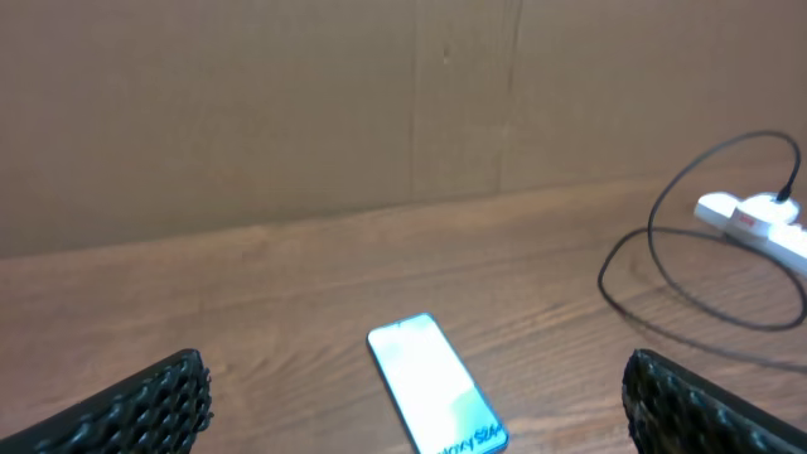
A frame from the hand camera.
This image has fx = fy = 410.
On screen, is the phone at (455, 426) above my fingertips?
No.
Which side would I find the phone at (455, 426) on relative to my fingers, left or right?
Hmm, right.
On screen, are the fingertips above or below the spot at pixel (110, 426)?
The fingertips appear above the spot at pixel (110, 426) in the photo.
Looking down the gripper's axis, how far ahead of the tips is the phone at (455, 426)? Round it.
Close to 0.17 m.
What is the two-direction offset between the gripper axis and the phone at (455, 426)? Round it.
Move 0.04 m right and 0.23 m down.
